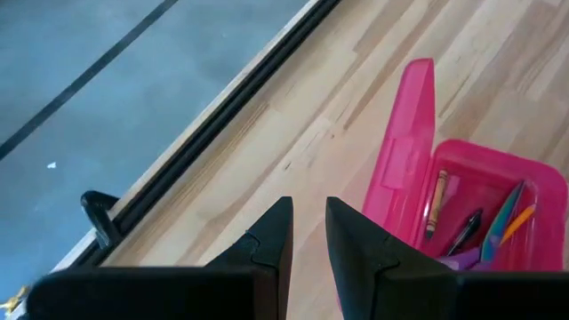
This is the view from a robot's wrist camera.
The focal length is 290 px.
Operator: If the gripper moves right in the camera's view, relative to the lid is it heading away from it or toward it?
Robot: toward it
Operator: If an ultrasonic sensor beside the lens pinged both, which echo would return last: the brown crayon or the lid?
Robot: the brown crayon
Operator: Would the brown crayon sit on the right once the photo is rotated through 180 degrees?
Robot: no
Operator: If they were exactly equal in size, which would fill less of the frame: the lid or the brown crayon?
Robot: the brown crayon
